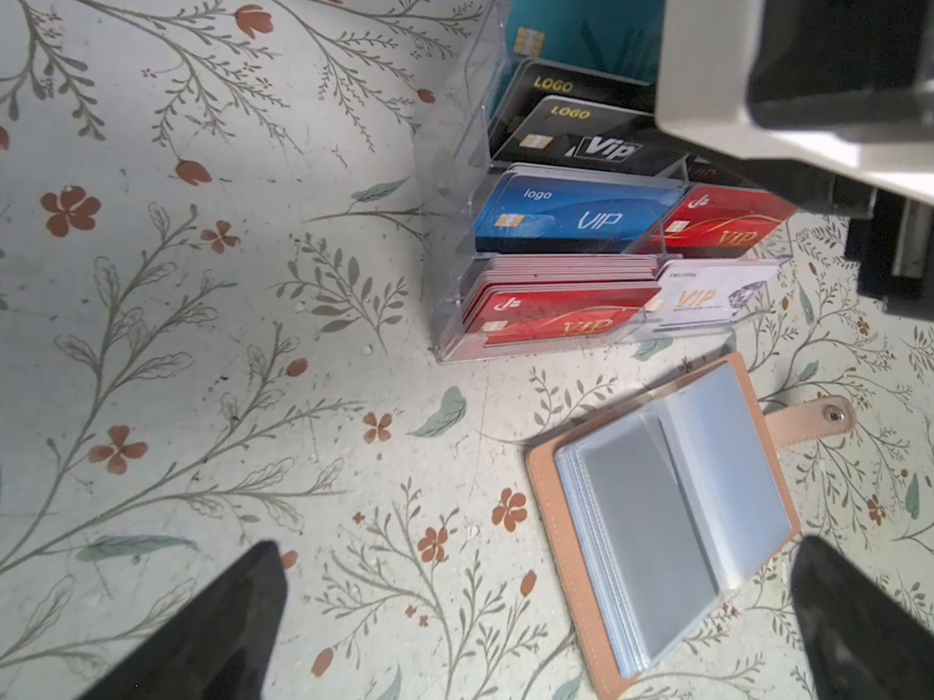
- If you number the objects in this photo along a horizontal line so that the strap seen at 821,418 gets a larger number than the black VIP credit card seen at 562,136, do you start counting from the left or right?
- left
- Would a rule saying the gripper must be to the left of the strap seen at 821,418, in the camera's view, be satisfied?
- yes
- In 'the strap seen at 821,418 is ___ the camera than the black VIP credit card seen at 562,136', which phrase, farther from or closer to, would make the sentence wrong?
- closer to
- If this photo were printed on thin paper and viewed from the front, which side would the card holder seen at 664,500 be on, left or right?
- right
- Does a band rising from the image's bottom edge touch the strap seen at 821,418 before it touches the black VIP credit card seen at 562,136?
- yes
